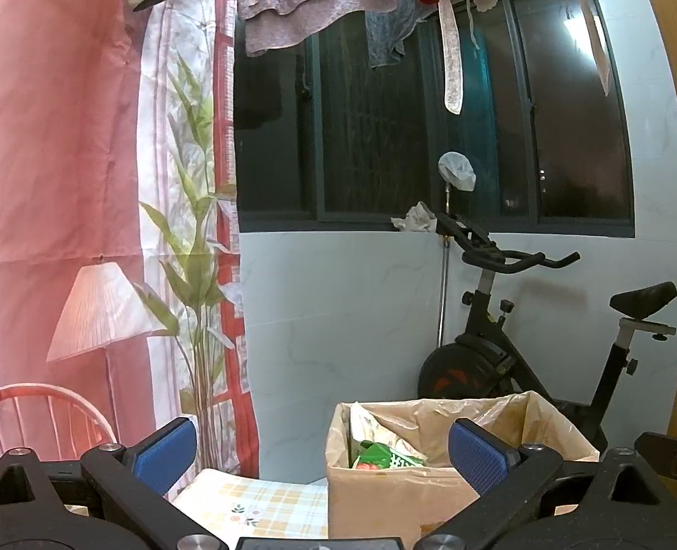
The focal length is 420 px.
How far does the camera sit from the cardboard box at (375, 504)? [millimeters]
The depth is 367mm.
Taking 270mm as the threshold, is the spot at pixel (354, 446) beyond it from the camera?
Yes
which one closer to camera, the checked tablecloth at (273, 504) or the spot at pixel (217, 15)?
I'd say the checked tablecloth at (273, 504).
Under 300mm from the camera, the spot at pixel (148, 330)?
No
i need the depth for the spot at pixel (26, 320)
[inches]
Roughly 15.4in.
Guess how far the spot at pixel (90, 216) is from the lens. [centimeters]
The camera is 51.2cm from the spot at pixel (90, 216).
